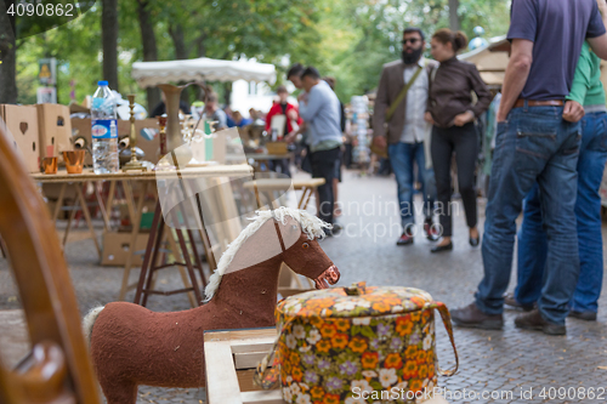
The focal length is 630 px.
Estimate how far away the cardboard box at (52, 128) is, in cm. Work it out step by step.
Edges: (53, 103), (56, 156)
True size ≈ 34.1 cm
Size in the image = sqrt((56 - 53)^2 + (156 - 103)^2) = 53 px
Distance from the camera = focal length * true size / size in the image = 630 * 34.1 / 53 = 405.3 cm
